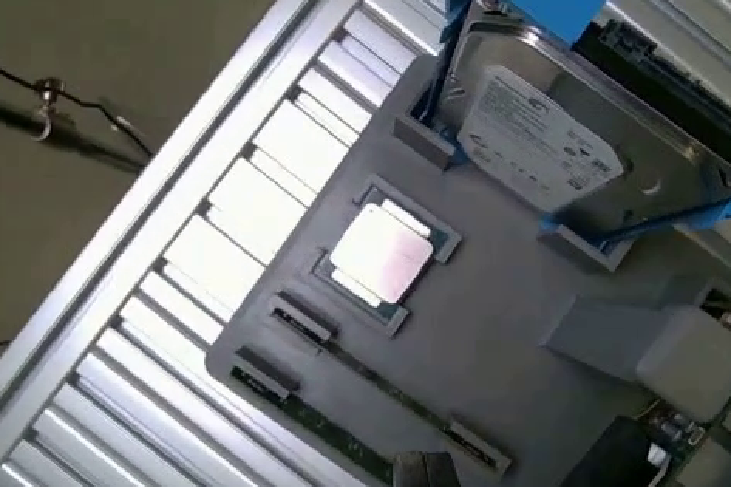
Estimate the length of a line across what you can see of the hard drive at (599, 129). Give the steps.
Real size ≈ 9.6 cm
Endpoints: (463, 31), (702, 204)
Size in the image = √((702 − 463)² + (204 − 31)²) = 295 px
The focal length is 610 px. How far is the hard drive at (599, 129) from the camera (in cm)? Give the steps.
Depth = focal length × real size ÷ size in the image = 610 × 9.6 ÷ 295 = 19.9 cm
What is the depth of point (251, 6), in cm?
117.7
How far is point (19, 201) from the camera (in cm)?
117.8
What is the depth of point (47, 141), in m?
0.52
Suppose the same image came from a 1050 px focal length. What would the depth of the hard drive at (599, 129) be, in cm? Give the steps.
Depth = focal length × real size ÷ size in the image = 1050 × 9.6 ÷ 295 = 34.2 cm
